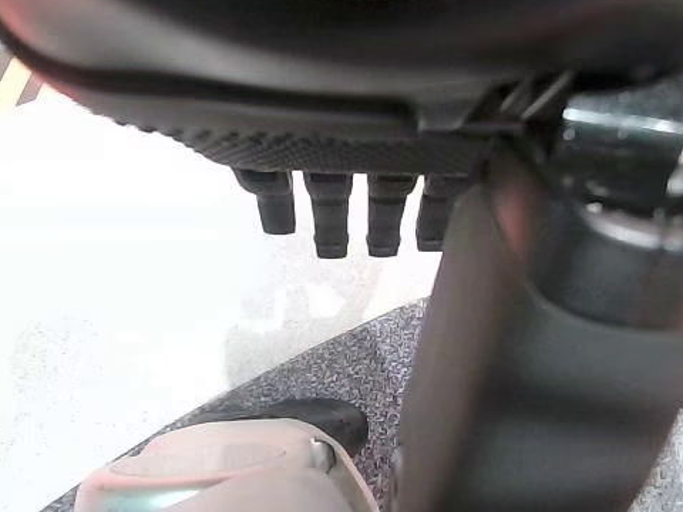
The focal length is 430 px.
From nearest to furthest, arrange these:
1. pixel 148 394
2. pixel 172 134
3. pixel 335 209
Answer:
pixel 172 134, pixel 335 209, pixel 148 394

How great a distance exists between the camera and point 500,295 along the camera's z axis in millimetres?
60

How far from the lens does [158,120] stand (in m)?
0.068

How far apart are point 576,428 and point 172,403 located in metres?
0.513

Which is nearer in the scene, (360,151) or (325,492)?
(360,151)

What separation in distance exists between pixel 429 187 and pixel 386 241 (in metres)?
0.069

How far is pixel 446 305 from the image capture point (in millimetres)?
79

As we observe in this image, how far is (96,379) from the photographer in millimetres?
496

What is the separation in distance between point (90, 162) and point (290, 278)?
0.961 feet

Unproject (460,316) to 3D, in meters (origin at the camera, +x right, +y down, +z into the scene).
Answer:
(0.020, 0.010, 0.073)

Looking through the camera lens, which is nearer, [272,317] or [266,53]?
[266,53]

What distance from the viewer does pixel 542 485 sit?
0.069 m

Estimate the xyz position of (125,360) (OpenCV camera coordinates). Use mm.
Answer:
(-249, 122, 506)

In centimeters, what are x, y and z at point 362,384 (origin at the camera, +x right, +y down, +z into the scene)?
(2.7, 15.8, 52.2)

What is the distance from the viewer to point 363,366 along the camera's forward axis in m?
0.529

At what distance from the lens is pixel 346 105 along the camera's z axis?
0.064 meters

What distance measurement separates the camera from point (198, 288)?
0.539 m

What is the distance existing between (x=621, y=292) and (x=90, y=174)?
2.076ft

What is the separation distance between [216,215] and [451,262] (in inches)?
20.70

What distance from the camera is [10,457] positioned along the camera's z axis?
462 mm

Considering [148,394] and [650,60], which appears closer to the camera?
[650,60]

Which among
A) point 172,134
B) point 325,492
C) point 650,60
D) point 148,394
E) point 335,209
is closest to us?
point 650,60

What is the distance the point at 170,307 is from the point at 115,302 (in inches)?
2.45
